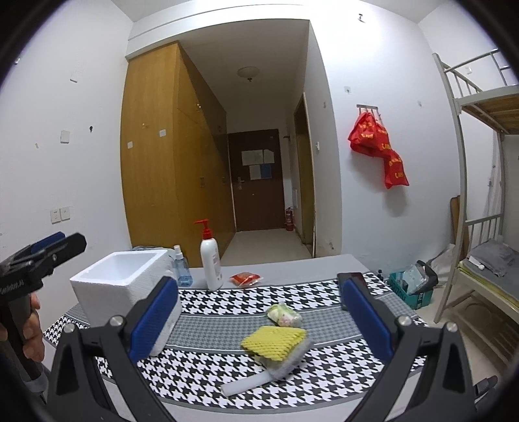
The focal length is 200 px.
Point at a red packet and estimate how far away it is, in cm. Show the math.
Position in the image: (246, 279)
Opposite edges: (232, 283), (259, 275)
Span in the image = √((259 - 232)² + (283 - 275)²) = 28 px
True span ≈ 8.2 cm
Distance from the camera = focal length · true span / span in the image = 200 · 8.2 / 28 = 58.6 cm
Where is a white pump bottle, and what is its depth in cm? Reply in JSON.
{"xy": [211, 260], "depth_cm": 51.4}
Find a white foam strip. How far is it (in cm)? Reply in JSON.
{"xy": [247, 383], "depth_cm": 22.3}
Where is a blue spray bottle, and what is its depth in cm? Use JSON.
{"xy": [182, 269], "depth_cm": 55.8}
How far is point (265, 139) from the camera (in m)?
3.805
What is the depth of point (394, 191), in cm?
133.8
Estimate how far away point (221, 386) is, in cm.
21.8
